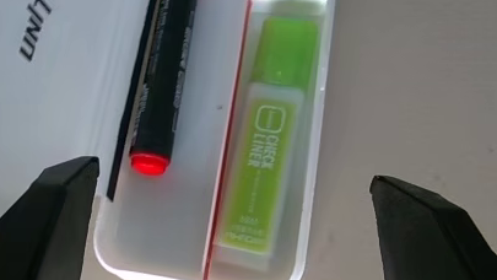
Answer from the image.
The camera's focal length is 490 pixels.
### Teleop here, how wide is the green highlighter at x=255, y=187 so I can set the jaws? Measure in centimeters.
2.4

